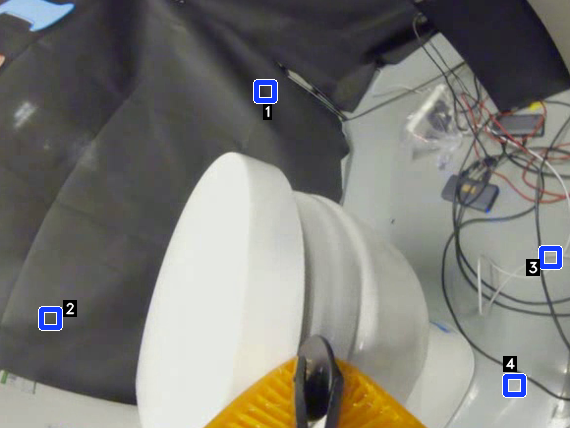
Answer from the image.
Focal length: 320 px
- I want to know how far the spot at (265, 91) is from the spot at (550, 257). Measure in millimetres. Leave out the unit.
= 864
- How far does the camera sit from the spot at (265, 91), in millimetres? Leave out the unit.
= 902
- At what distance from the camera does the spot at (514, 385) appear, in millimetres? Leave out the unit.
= 282
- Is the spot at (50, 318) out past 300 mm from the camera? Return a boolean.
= True
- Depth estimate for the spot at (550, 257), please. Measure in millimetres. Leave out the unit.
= 335
